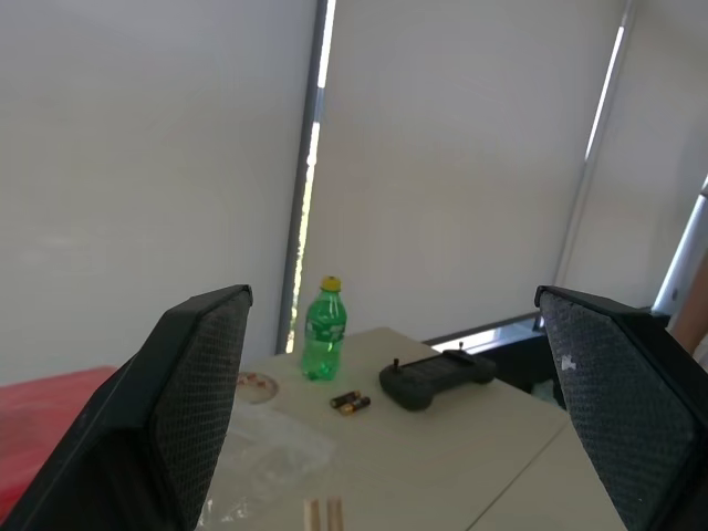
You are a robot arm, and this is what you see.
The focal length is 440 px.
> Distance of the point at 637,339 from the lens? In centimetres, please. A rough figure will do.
About 7 cm.
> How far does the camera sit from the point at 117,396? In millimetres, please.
About 61 mm.
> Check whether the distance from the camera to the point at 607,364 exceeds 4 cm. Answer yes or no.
Yes.
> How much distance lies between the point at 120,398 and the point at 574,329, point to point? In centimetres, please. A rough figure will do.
About 8 cm.
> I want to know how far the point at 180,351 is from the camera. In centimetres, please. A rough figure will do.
About 7 cm.
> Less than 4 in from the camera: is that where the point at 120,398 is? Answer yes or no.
Yes.
